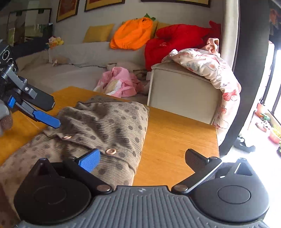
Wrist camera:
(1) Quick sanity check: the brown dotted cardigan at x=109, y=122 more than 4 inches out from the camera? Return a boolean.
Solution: True
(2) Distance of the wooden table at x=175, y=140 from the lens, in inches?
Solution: About 11.0 inches.
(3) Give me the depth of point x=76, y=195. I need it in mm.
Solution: Roughly 47 millimeters from the viewpoint.
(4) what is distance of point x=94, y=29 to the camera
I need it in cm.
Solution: The camera is 124.2 centimeters from point x=94, y=29.
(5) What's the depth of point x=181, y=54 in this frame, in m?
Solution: 0.308 meters from the camera.
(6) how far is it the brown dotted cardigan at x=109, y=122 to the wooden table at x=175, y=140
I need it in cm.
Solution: It's about 14.9 centimeters.
